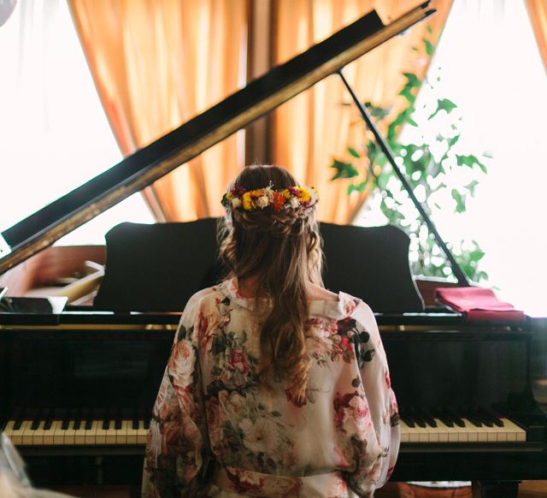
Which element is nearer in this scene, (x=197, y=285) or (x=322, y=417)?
(x=322, y=417)

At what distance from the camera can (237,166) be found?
4.45 metres

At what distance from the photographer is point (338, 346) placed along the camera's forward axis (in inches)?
64.7

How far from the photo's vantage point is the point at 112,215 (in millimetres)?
4438

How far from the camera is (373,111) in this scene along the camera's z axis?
4.08m

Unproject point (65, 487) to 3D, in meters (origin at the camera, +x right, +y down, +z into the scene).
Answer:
(-0.97, 1.10, 3.28)

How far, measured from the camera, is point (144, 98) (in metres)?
4.26

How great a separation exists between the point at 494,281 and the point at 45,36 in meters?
3.21

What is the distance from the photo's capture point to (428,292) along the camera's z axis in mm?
3123

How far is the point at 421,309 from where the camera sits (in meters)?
2.45

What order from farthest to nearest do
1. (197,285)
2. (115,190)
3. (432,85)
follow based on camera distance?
1. (432,85)
2. (197,285)
3. (115,190)

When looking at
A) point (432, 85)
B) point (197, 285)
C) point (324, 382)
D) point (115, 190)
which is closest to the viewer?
point (324, 382)

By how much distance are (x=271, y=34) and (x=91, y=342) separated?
279 cm

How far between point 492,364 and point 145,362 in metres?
1.11

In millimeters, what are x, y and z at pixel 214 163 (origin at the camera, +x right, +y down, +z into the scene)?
(-362, -531, 4375)

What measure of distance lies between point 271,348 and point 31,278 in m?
2.31

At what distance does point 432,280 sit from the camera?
3117mm

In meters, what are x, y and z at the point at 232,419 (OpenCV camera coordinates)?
(-0.10, 0.40, 1.66)

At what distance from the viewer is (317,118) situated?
4441 mm

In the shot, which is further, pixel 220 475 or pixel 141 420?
pixel 141 420

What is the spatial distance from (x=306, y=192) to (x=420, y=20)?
0.93 meters

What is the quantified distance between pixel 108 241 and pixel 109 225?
2.02 m

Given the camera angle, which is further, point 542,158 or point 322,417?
point 542,158
